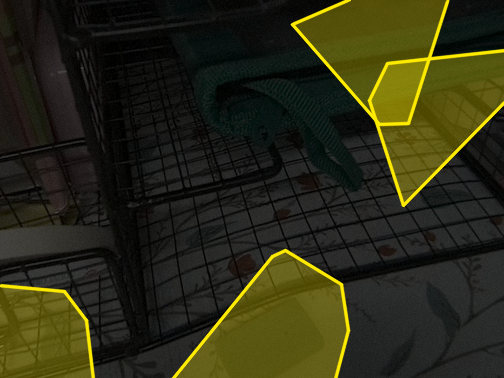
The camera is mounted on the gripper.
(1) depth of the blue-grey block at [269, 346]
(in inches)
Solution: 8 in
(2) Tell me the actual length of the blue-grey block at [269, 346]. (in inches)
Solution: 2 in
